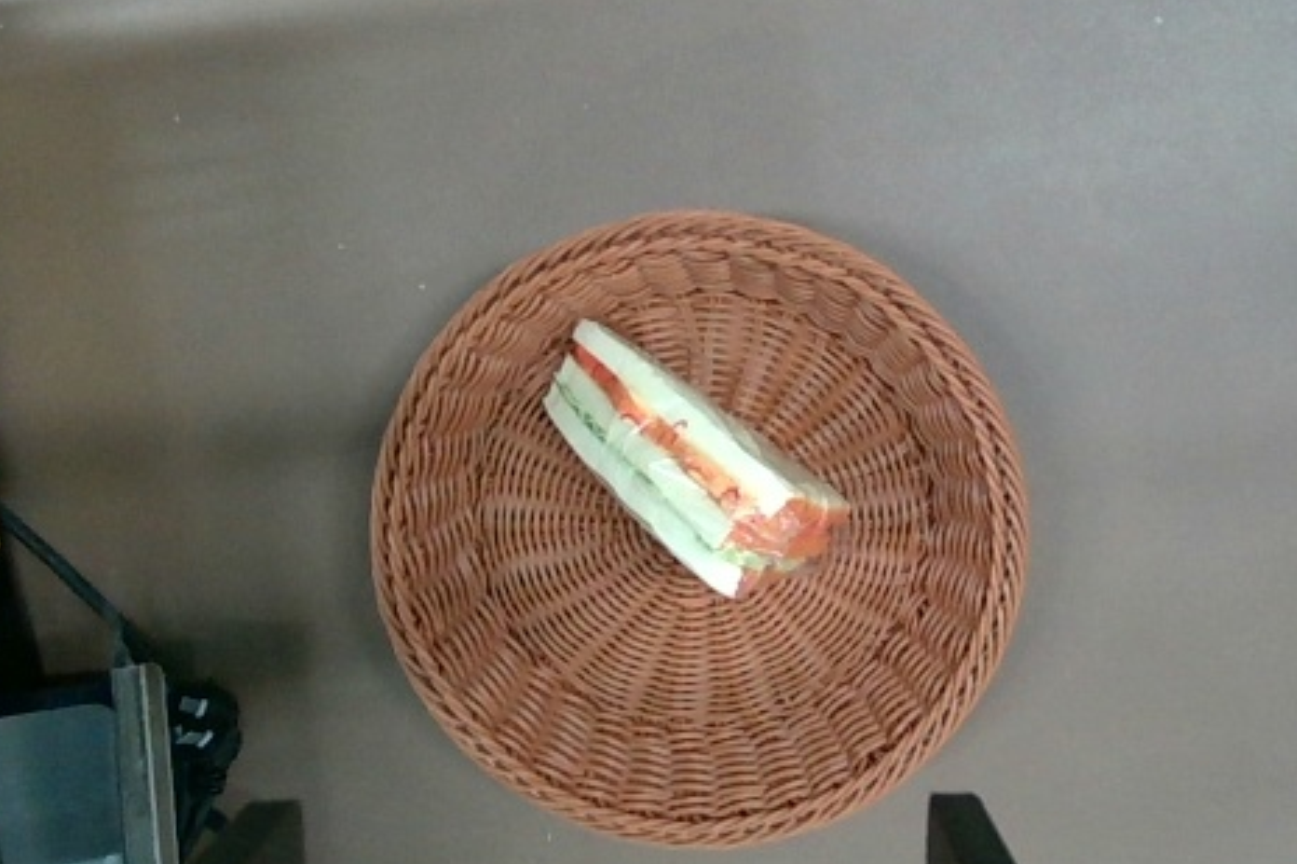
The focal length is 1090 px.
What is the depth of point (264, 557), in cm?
53.1
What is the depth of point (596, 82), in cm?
50.4
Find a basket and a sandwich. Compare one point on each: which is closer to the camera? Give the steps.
Basket: at (471, 616), depth ~ 51.4 cm
Sandwich: at (689, 457), depth ~ 42.5 cm
Compare the depths: 42.5 < 51.4
Closer to the camera: sandwich
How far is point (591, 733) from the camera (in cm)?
52.5
